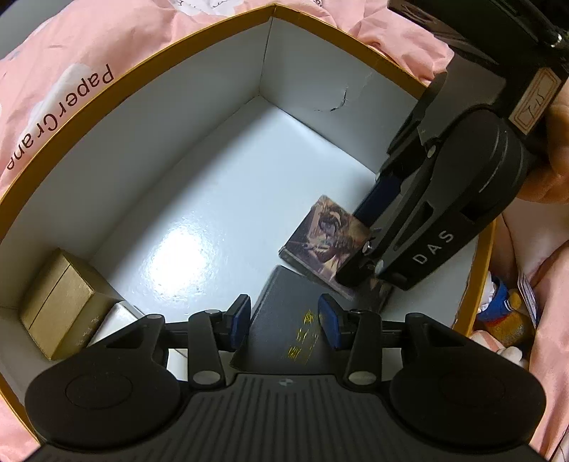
Seen from the camera, the point at (337,45) lies at a depth of 5.5 inches.
Between the point at (339,91) and the point at (370,354), the object deeper in the scene is the point at (339,91).
As for the point at (454,306) and the point at (417,158), the farther away is the point at (417,158).
The point at (363,206) and the point at (417,158) are 2.1 inches apart.
The point at (363,206) appears at a camera distance of 7.3 inches.
